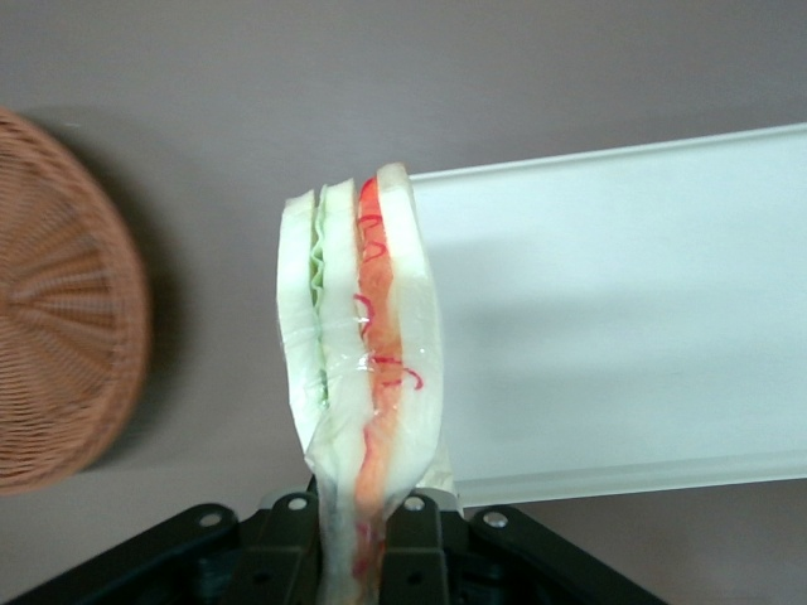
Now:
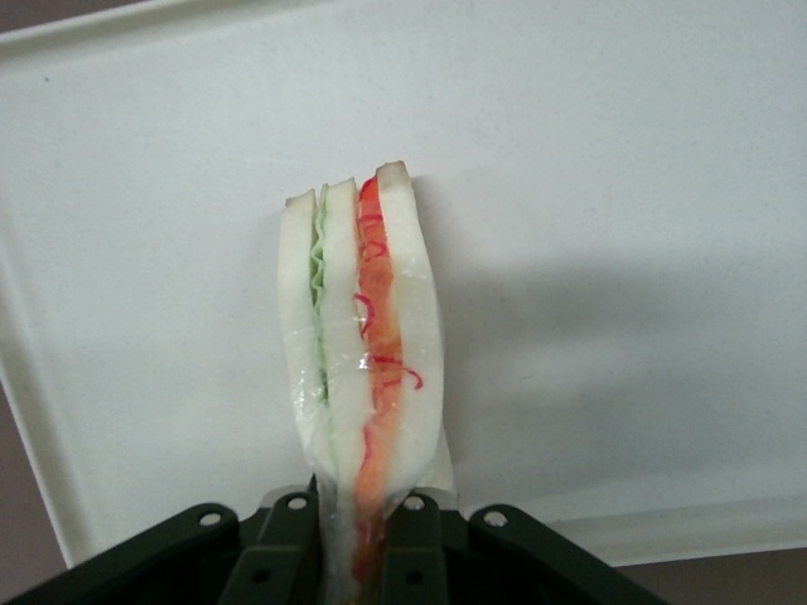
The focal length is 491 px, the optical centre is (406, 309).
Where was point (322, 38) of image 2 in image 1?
[590, 182]
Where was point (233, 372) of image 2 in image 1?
[509, 362]
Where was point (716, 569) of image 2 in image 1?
[783, 490]
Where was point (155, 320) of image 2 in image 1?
[467, 330]
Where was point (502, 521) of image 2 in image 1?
on the gripper
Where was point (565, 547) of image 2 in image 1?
on the gripper
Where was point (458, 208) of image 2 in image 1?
[654, 276]
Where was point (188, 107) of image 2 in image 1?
[508, 212]
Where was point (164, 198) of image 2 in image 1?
[485, 261]
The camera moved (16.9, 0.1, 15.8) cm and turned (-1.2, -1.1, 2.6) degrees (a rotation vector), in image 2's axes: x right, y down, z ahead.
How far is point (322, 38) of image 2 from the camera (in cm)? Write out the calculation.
In image 1: (590, 182)
Lens distortion: small
Without the rotation = (590, 182) rotated by (1.2, 1.1, -2.6) degrees = (596, 161)
Shift in x = 596 - 322 = 274 px
Pixels from centre = 596 - 406 = 190 px
Depth = (focal length * move right - pixels from centre * move ahead) / shift = (491 * 16.9 - 190 * 15.8) / 274 = (8297.9 - 3002) / 274 = 5295.9 / 274 = 19.3 cm
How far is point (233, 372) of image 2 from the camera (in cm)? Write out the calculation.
In image 1: (509, 362)
Lens distortion: small
Without the rotation = (509, 362) rotated by (1.2, 1.1, -2.6) degrees = (521, 347)
Shift in x = 521 - 233 = 288 px
Pixels from centre = 521 - 406 = 115 px
Depth = (focal length * move right - pixels from centre * move ahead) / shift = (491 * 16.9 - 115 * 15.8) / 288 = (8297.9 - 1817) / 288 = 6480.9 / 288 = 22.5 cm
